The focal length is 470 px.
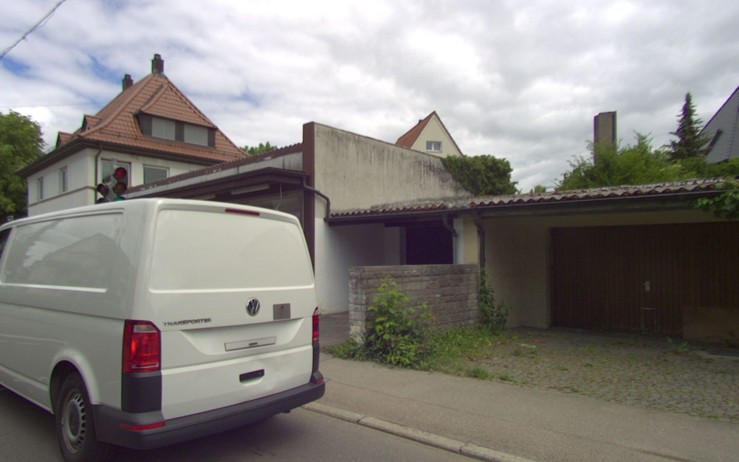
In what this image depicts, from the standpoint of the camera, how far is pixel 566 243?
33.6ft

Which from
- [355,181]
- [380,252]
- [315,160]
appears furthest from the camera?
[355,181]

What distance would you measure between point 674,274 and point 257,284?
29.7 feet

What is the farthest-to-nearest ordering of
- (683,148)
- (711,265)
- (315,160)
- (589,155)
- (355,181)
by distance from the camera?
(683,148) → (589,155) → (355,181) → (315,160) → (711,265)

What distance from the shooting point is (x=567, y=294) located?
400 inches

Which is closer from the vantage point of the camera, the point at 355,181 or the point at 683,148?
the point at 355,181

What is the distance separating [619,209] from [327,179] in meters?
6.22

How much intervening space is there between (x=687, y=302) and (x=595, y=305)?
1.49 m

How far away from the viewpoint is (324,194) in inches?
439

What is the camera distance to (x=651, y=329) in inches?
362

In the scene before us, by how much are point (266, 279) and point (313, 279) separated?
365 millimetres

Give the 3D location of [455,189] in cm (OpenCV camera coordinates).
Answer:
(282, -134, 1587)

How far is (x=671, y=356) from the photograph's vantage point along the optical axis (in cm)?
829

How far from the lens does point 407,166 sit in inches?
545

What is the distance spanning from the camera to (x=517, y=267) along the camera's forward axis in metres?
10.5

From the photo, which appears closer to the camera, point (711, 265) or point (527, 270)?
point (711, 265)

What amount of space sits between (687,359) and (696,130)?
2403 cm

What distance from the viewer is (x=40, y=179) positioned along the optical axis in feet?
85.9

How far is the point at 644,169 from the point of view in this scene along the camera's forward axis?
16254 mm

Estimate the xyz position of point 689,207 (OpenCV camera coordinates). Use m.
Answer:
(4.43, -0.32, 6.91)

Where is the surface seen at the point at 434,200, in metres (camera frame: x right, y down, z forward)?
(2.00, -0.93, 14.87)

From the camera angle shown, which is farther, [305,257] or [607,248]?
[607,248]

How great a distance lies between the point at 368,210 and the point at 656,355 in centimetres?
690
